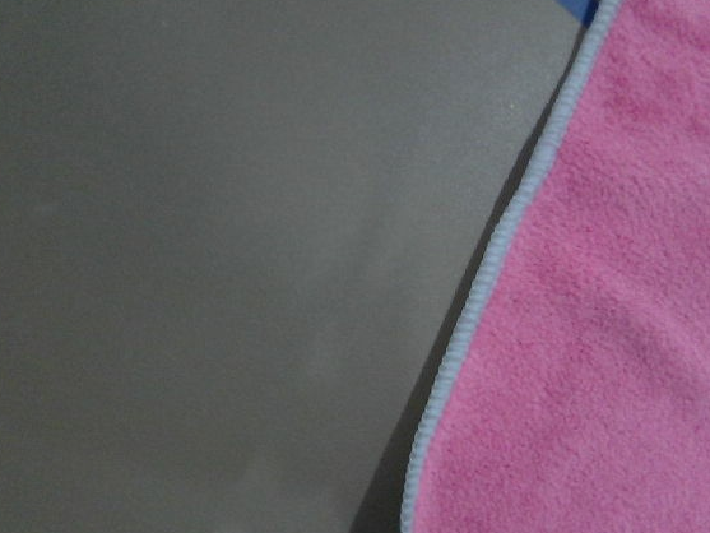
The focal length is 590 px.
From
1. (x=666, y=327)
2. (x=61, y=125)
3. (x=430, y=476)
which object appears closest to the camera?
(x=61, y=125)

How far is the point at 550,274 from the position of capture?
0.610 ft

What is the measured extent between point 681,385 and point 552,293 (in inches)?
2.37

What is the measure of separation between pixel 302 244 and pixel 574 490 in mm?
117

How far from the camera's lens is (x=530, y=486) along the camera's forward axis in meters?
0.18

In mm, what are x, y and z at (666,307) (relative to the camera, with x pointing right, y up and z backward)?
(105, -14, -198)

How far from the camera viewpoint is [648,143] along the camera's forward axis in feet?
0.65

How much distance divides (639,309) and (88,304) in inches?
6.57

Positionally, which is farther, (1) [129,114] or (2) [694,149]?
(2) [694,149]

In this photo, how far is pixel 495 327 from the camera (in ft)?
0.59

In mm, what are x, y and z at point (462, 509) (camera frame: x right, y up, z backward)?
(32, -72, -174)

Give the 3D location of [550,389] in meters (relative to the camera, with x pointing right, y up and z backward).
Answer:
(0.062, -0.039, -0.185)

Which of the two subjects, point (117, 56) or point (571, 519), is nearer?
point (117, 56)

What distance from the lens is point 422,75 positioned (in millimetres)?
175

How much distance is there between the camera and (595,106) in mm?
192

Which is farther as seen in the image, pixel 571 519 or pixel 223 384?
pixel 571 519

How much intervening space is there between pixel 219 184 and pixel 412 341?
7.0cm

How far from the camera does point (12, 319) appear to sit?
0.14 m

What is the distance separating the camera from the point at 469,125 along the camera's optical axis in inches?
7.08

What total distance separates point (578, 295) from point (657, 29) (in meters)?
0.10

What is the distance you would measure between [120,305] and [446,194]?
96 mm

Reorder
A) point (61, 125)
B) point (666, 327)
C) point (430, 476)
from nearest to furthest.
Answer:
point (61, 125), point (430, 476), point (666, 327)

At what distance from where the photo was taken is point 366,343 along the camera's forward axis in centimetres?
16.9
